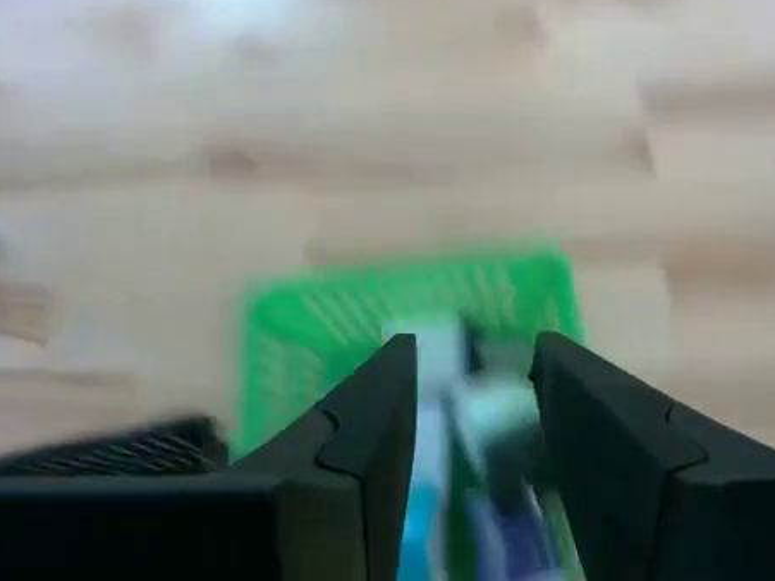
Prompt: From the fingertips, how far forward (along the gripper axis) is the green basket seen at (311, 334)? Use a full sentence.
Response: To be level with the green basket seen at (311, 334), the gripper must still advance 0.101 m.

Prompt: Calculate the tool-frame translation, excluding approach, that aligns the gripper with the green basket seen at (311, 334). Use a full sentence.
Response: The in-plane displacement from the gripper axis to the green basket seen at (311, 334) amounts to 0.059 m to the left and 0.046 m down.

